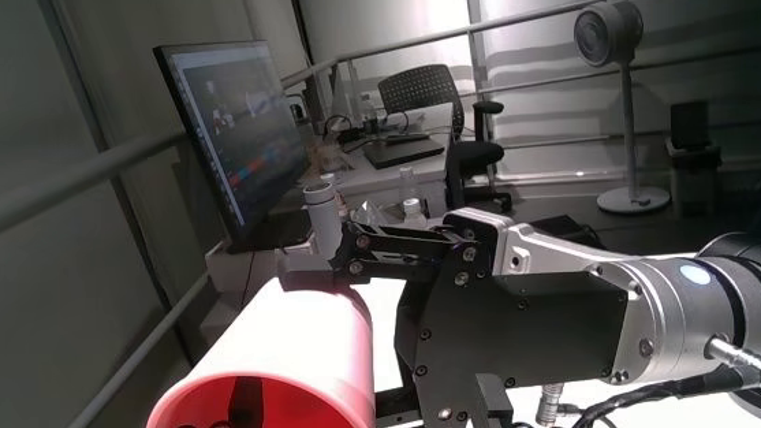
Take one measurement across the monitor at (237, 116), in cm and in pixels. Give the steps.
Real size ≈ 36.6 cm
Opposite edges: (208, 44), (274, 204)
Size in the image = sqrt((274 - 208)^2 + (204 - 44)^2) = 173 px
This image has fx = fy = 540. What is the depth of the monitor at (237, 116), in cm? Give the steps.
Distance from the camera = focal length * real size / size in the image = 540 * 36.6 / 173 = 114.2 cm
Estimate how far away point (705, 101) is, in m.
2.38
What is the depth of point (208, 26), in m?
1.96
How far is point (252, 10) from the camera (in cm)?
243.3
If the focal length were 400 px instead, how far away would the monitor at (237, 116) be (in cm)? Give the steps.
Distance from the camera = focal length * real size / size in the image = 400 * 36.6 / 173 = 84.6 cm
